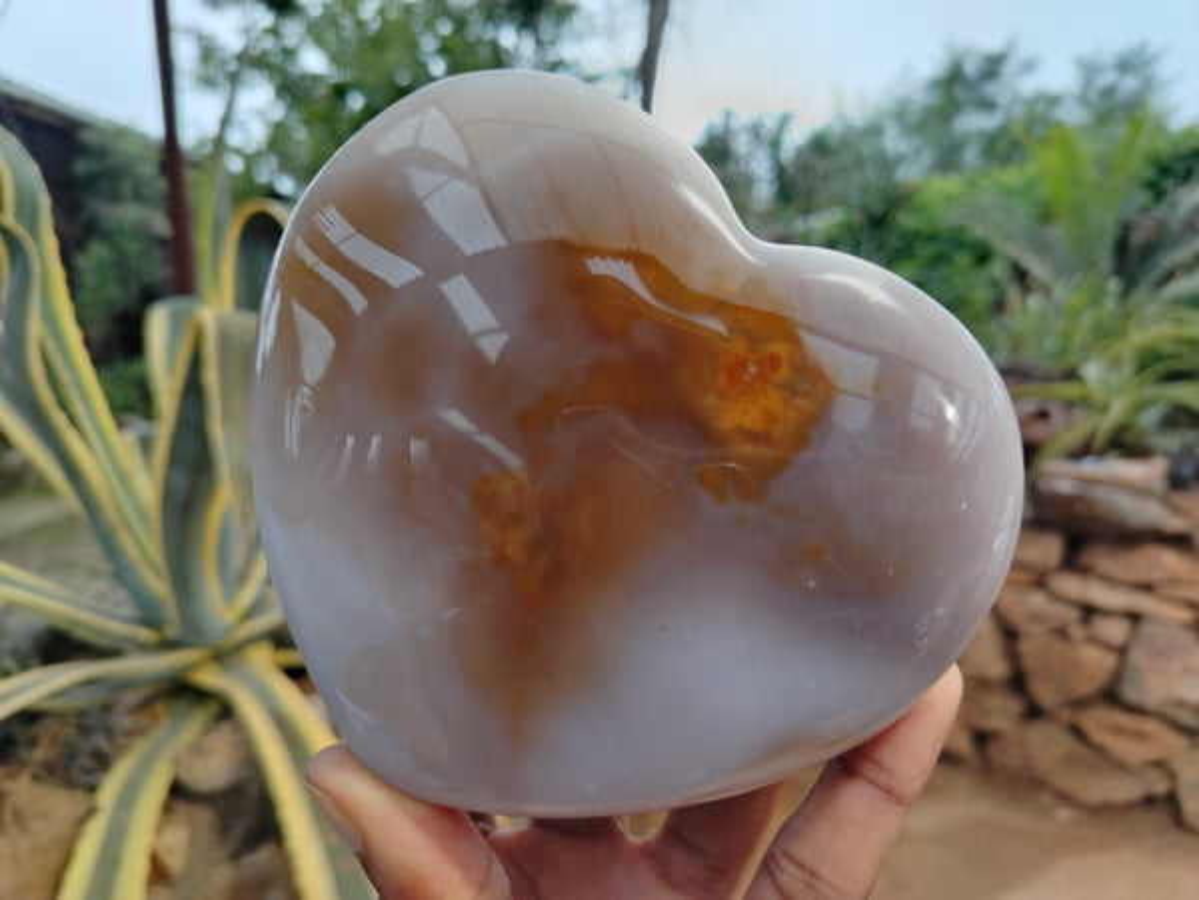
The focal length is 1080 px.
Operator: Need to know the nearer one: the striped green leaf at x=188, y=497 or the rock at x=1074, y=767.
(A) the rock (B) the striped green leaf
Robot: B
